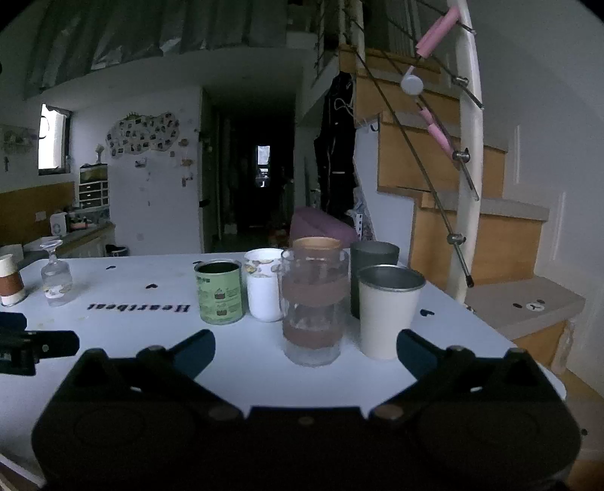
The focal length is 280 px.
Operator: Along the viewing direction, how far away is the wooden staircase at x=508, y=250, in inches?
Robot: 27.7
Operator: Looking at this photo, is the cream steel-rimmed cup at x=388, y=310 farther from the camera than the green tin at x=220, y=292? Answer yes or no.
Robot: no
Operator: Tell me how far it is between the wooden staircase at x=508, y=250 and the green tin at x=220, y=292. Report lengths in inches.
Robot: 31.7
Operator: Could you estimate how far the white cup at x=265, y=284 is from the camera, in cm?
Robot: 37.6
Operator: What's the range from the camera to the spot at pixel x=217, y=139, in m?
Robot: 3.289
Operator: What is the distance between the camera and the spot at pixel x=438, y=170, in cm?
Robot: 80.2
